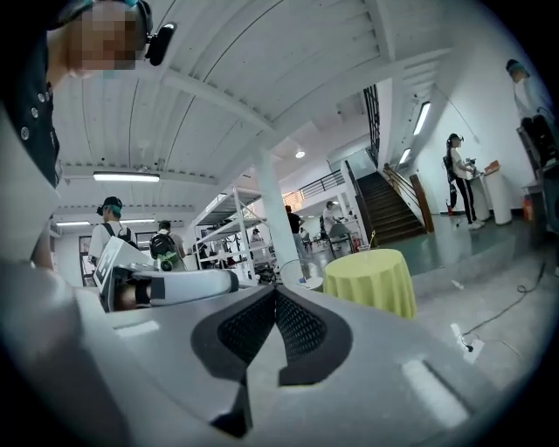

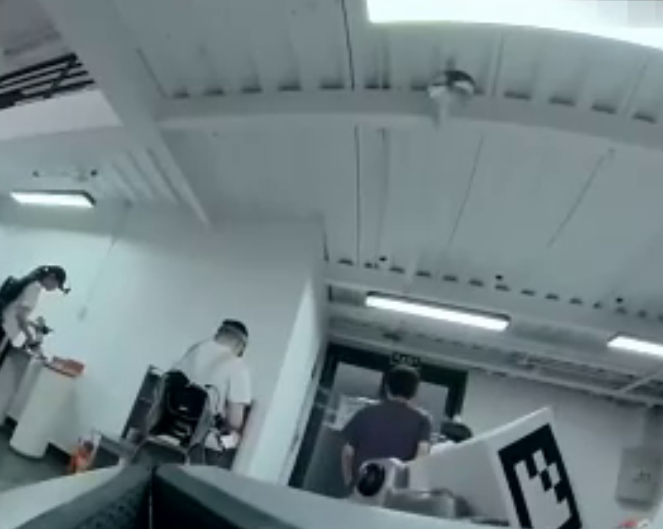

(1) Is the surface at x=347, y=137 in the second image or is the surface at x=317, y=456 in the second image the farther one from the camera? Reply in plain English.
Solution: Comparing the surface at x=317, y=456 in the second image and the surface at x=347, y=137 in the second image, the more distant object is the surface at x=317, y=456 in the second image.
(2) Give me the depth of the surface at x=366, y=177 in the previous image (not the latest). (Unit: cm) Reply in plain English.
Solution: The distance between the camera and the surface at x=366, y=177 in the previous image (not the latest) comes out to 557 centimetres.
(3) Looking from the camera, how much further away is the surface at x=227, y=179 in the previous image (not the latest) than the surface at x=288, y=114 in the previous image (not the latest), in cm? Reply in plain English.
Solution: The camera's distance to the surface at x=227, y=179 in the previous image (not the latest) is greater than its distance to the surface at x=288, y=114 in the previous image (not the latest) by 105 centimetres.
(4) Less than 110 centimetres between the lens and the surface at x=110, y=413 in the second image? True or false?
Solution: false
